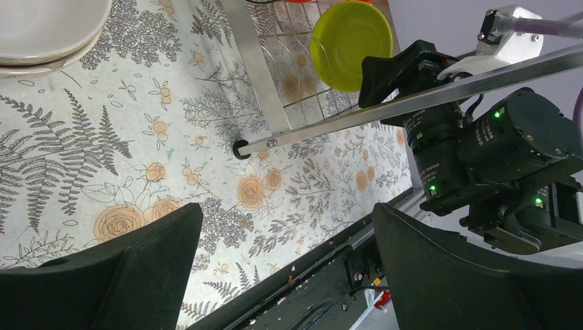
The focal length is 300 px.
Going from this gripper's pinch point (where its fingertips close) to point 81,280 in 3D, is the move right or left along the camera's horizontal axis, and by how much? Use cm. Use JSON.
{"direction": "left", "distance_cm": 4.4}

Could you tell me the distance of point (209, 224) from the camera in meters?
0.314

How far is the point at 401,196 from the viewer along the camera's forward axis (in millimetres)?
681

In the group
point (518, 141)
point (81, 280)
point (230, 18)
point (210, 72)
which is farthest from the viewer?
point (210, 72)

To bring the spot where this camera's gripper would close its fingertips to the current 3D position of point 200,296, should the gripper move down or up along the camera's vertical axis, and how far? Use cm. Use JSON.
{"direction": "down", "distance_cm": 11.2}

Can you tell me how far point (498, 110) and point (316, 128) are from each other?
14.1cm

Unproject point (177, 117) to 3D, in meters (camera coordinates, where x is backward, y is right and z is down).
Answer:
(-0.300, -0.118, -0.051)

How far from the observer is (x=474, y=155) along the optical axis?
0.238 meters

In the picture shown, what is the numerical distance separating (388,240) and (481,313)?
0.060 meters

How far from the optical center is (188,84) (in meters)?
0.314

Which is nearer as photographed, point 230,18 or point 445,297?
point 445,297

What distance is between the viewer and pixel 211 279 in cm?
31.0

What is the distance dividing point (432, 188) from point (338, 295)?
0.869ft

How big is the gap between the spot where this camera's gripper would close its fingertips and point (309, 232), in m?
0.291

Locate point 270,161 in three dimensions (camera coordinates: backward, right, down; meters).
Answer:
(-0.388, -0.029, -0.008)

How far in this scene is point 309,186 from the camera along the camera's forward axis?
0.440 meters

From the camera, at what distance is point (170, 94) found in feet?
0.975

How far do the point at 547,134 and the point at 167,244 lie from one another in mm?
251

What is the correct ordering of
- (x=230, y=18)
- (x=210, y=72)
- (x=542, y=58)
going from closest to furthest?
(x=542, y=58), (x=230, y=18), (x=210, y=72)

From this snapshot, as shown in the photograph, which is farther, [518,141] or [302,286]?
[302,286]

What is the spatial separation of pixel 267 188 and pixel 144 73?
0.618ft

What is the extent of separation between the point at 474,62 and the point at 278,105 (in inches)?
7.24

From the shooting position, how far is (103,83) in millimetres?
254

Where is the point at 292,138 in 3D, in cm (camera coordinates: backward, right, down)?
(-29.0, 0.0, -2.9)

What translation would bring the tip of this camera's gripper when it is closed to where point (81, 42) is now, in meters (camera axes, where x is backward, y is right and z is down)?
(-0.021, -0.121, -0.092)

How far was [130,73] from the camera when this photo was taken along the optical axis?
10.66 inches
